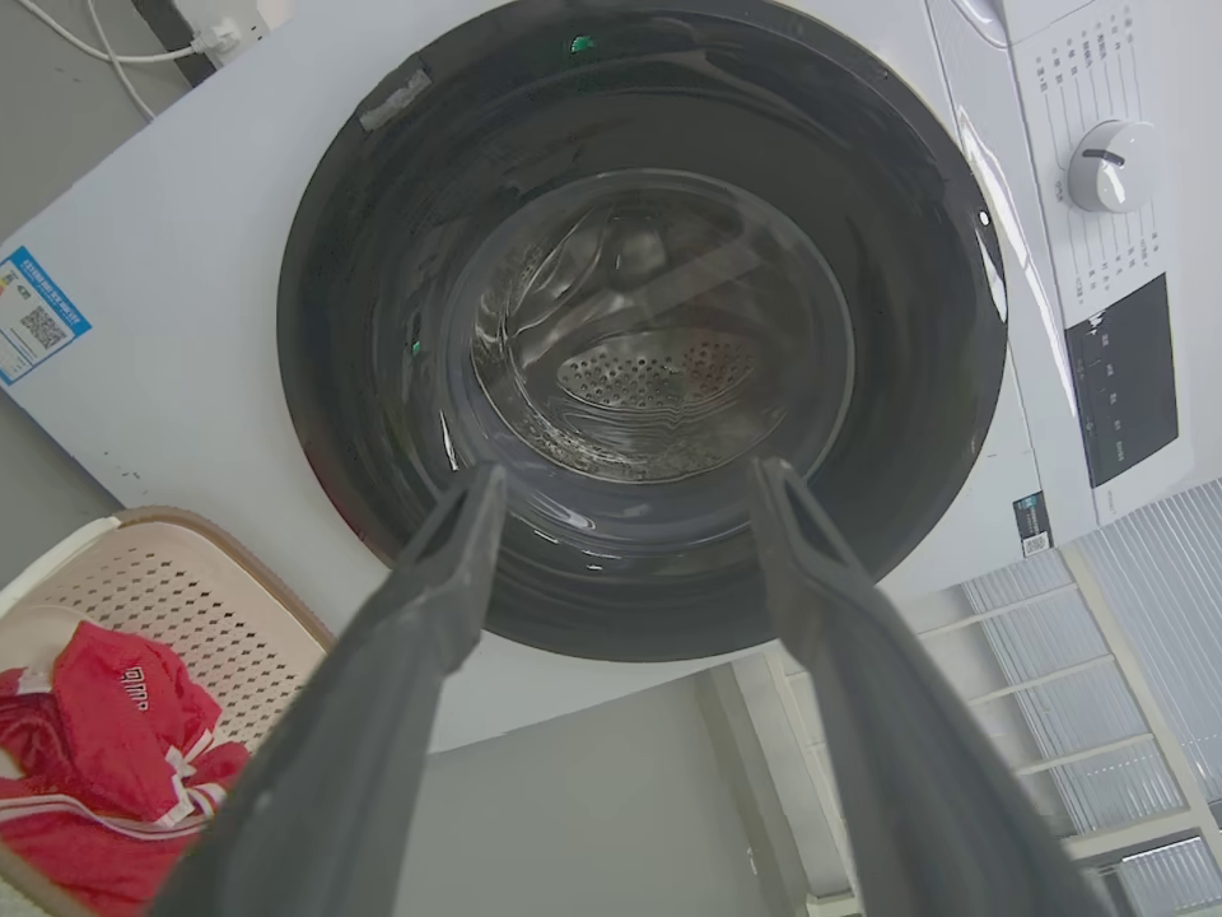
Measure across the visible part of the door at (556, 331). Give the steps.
Real size ≈ 47.8 cm
Opposite edges: (278, 331), (1004, 331)
Size in pixels = 1004 - 278 = 726 px
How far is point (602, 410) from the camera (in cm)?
53.8
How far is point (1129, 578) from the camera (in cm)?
165.9
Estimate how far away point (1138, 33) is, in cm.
36.5
